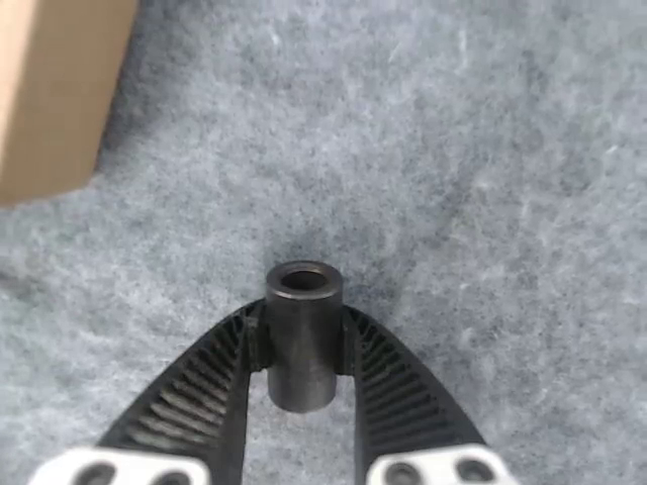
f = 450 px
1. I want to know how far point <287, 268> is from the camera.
11.4 cm
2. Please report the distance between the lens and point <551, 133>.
12.0 cm
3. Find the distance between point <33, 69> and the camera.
8.4 cm
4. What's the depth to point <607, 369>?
13.2 cm
